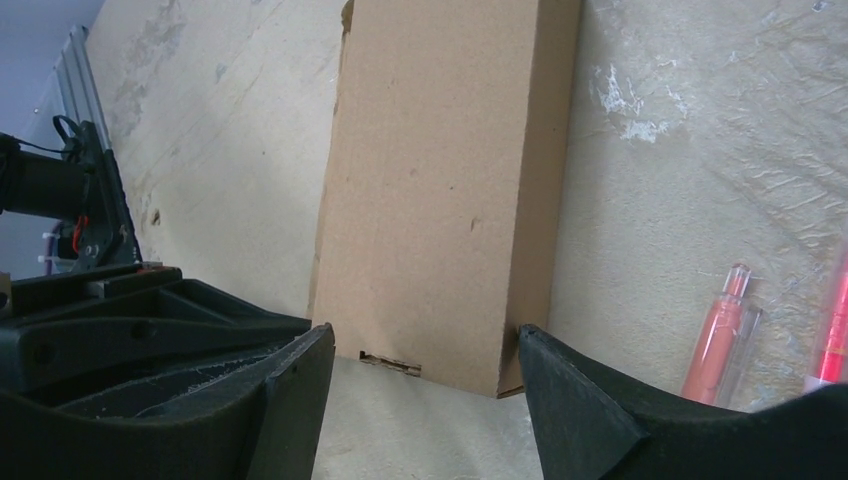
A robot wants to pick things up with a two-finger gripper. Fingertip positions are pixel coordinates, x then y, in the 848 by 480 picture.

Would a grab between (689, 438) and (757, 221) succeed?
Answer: Yes

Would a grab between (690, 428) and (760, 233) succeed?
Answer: Yes

